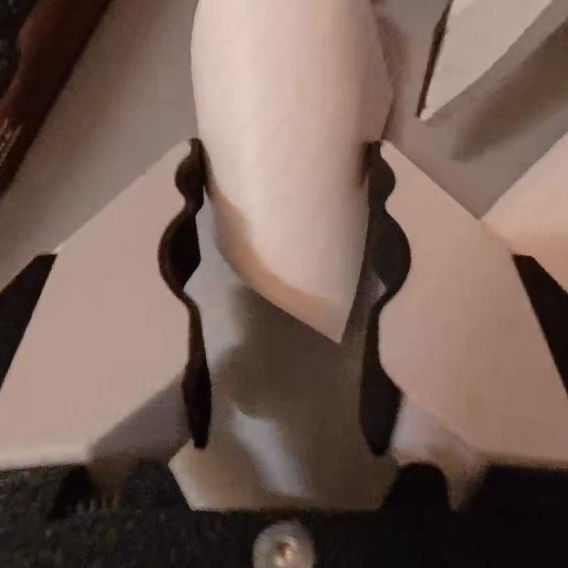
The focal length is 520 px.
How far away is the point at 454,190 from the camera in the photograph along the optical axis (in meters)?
0.157

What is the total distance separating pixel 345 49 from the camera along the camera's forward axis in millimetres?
121

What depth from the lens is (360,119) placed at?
0.129 metres

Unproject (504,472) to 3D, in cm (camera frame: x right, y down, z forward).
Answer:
(2.7, 2.1, 6.6)

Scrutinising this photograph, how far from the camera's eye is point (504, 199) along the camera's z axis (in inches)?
6.07

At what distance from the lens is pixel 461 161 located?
15.8cm

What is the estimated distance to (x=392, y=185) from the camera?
115 millimetres

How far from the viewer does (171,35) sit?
0.183 m

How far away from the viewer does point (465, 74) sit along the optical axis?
111mm

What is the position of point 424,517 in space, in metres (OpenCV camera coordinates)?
(0.015, 0.023, 0.058)

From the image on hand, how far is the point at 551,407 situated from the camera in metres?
0.071
